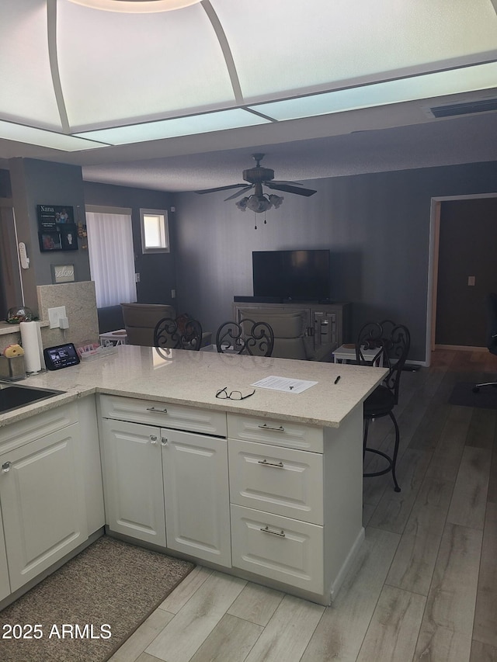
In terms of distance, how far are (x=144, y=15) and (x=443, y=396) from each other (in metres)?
4.40

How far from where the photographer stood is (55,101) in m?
2.23

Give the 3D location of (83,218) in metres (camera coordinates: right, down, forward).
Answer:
(-1.13, -0.77, 3.38)

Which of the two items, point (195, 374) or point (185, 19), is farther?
point (195, 374)

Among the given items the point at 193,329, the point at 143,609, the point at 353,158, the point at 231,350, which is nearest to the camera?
the point at 143,609

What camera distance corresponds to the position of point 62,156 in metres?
3.00

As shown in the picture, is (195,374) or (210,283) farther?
(210,283)

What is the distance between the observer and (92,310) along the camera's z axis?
11.3 feet

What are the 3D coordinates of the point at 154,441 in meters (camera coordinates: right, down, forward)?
(-0.47, 0.55, 2.43)

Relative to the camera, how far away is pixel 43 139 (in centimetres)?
243

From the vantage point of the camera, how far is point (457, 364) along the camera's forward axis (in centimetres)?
645

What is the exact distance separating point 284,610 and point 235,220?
20.9 ft

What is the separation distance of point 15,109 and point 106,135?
0.43 m

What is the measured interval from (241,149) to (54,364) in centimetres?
280

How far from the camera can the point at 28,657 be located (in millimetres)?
1945

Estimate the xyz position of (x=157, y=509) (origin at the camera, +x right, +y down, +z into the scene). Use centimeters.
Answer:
(-46, 90, 249)

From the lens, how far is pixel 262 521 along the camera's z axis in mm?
2209

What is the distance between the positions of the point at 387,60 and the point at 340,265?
5308 mm

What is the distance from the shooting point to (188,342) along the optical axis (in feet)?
13.9

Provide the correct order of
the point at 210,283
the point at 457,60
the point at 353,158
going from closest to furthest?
the point at 457,60, the point at 353,158, the point at 210,283

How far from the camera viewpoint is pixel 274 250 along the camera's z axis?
7496 millimetres

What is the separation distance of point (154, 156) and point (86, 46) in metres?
1.19

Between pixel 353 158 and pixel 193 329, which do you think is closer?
pixel 193 329
